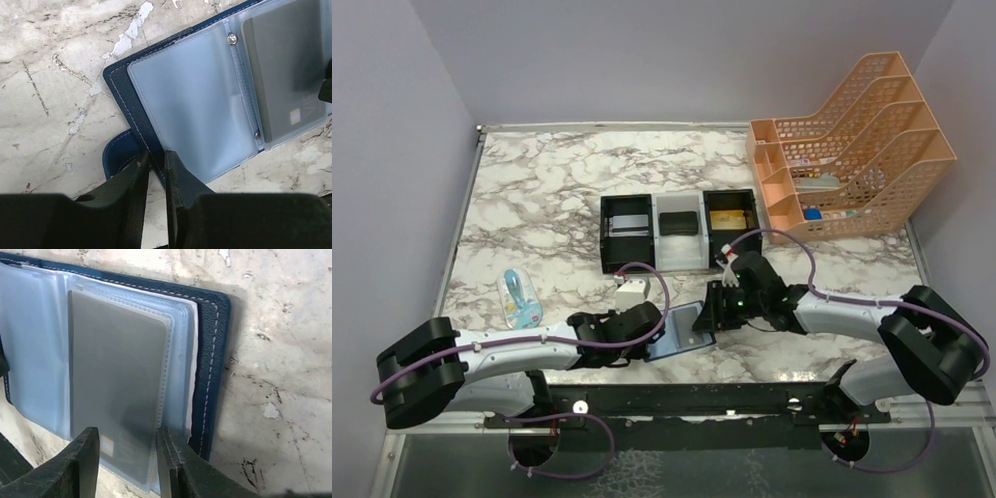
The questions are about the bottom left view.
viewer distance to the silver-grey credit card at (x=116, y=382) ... 155 mm
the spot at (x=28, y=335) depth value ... 184 mm
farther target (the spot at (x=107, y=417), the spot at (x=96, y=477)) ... the spot at (x=107, y=417)
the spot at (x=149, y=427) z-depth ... 152 mm
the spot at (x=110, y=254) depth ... 149 mm
